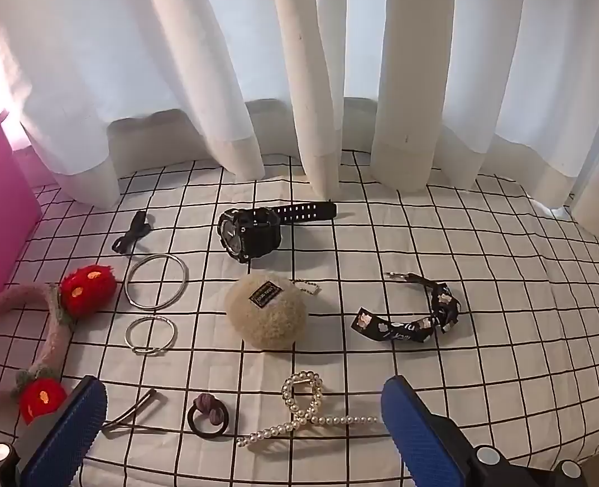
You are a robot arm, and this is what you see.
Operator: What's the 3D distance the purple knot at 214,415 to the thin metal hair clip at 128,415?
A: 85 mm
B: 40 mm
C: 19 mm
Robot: A: 85 mm
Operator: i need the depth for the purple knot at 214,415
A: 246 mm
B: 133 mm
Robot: A: 246 mm
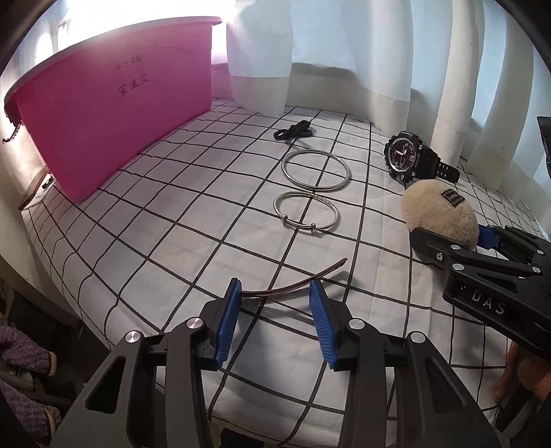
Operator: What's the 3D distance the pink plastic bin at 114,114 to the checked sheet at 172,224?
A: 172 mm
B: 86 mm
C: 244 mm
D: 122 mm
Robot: A: 172 mm
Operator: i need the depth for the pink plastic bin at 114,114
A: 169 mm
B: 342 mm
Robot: A: 169 mm
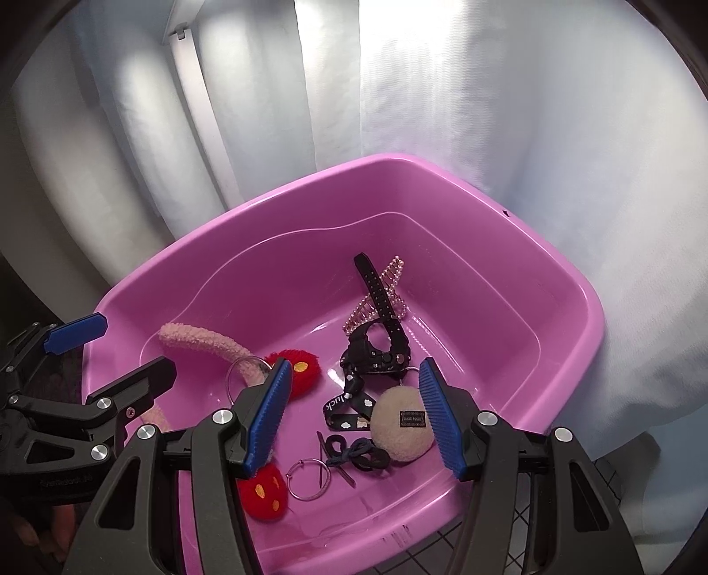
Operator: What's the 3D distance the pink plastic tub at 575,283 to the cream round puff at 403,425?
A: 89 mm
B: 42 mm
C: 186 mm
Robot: C: 186 mm
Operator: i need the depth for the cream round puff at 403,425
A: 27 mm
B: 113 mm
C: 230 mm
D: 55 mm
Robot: C: 230 mm
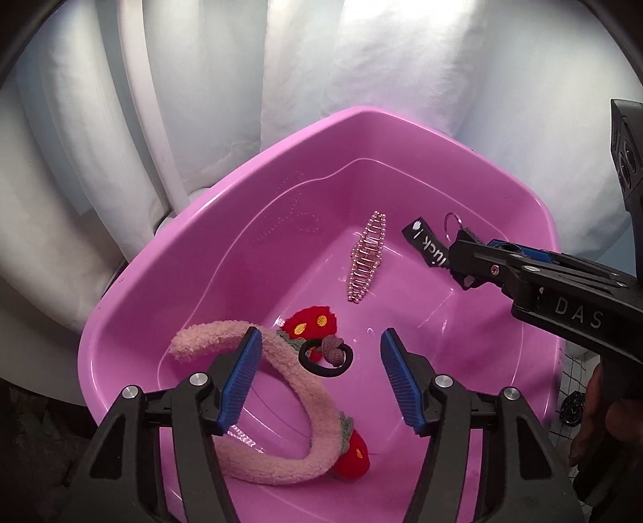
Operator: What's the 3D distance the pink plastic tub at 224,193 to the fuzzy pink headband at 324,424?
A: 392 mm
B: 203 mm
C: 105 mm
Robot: B: 203 mm
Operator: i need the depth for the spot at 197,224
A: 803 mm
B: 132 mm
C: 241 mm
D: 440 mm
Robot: B: 132 mm
